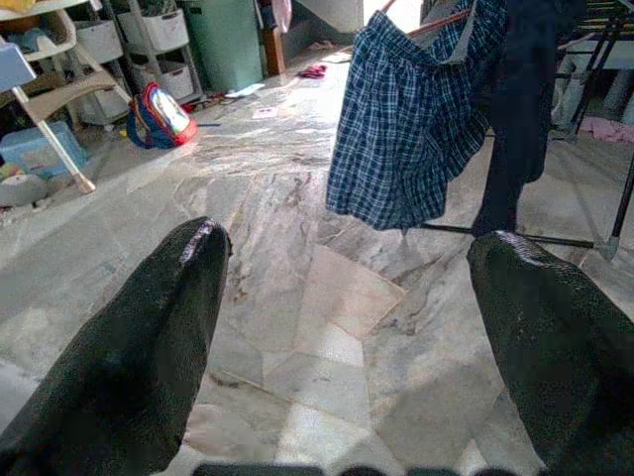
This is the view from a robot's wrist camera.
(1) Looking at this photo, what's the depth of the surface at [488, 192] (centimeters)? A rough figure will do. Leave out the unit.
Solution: 78
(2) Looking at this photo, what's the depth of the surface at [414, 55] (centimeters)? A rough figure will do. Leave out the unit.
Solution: 58
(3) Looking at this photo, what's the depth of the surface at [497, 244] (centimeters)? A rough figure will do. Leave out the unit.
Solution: 9
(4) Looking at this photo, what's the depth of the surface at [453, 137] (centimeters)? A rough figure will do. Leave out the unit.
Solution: 71
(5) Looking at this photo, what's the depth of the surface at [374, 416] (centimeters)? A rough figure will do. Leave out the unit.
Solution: 82
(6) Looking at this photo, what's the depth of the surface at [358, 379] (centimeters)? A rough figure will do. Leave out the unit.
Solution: 89
